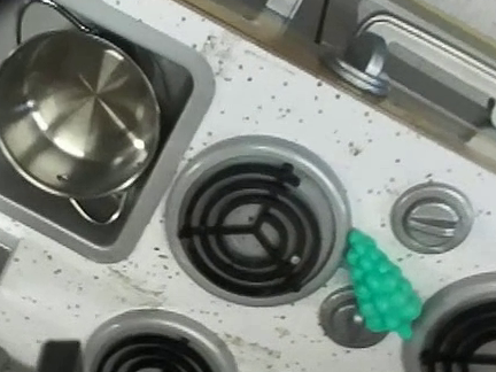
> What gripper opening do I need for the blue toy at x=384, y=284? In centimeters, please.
3.9cm
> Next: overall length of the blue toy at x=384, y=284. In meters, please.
0.081m
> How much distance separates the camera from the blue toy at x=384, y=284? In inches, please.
23.0in
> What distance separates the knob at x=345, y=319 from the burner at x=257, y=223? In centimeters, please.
10.0cm
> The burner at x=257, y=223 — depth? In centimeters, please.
61.1cm
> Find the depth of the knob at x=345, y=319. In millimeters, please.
631mm
